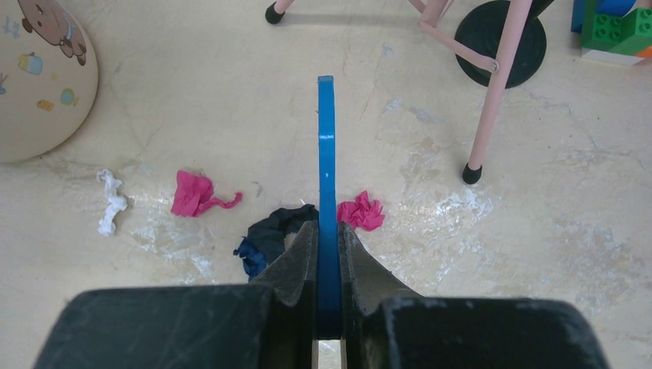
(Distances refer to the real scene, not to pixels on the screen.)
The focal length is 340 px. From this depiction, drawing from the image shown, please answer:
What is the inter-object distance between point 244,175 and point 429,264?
241mm

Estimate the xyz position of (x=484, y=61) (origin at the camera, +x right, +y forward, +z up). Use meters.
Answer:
(0.128, 0.278, 0.107)

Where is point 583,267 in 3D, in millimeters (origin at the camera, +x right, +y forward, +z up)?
(297, 389, -93)

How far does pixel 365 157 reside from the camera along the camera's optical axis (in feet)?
1.315

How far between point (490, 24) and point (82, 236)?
1.801ft

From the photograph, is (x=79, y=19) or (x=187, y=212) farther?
(x=79, y=19)

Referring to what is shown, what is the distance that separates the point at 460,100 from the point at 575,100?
14.3 cm

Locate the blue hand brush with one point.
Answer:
(327,154)

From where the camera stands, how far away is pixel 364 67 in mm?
412

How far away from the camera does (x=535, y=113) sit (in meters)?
0.407

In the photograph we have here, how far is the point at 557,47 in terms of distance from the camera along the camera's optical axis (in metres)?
0.415

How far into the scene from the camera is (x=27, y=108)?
0.319 meters

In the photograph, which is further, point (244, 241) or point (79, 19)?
point (79, 19)

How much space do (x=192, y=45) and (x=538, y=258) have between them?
493 mm

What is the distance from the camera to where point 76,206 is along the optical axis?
15.51 inches

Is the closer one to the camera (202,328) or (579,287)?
(202,328)

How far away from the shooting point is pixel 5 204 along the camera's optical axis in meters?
0.394

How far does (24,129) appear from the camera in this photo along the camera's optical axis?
0.335 metres
